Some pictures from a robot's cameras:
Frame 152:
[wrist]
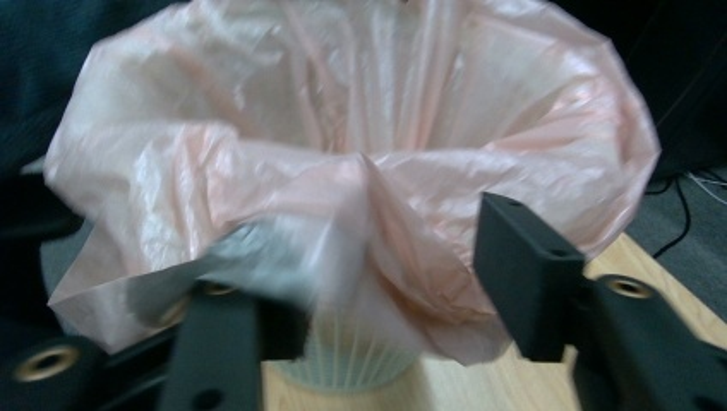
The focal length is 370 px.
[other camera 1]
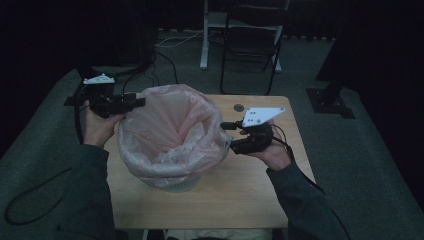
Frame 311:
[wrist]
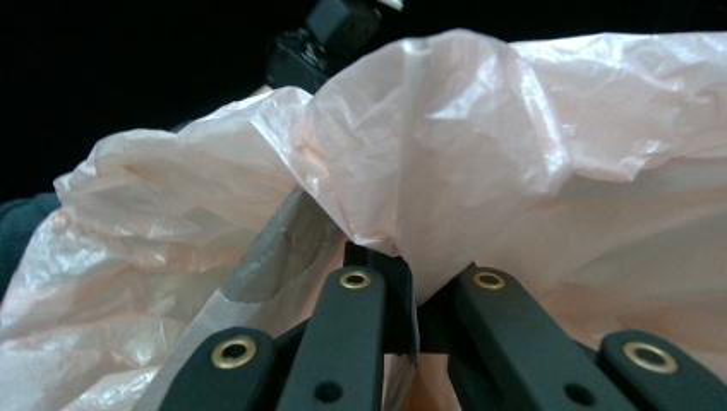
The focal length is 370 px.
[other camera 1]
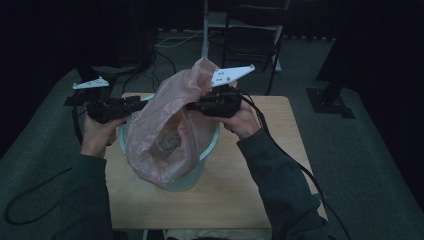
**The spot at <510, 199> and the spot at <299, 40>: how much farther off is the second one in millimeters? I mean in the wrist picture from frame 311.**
178 mm

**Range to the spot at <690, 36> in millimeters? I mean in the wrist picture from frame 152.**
1169 mm

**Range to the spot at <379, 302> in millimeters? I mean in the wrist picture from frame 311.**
68 mm

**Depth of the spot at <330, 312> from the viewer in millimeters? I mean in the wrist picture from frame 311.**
65 mm

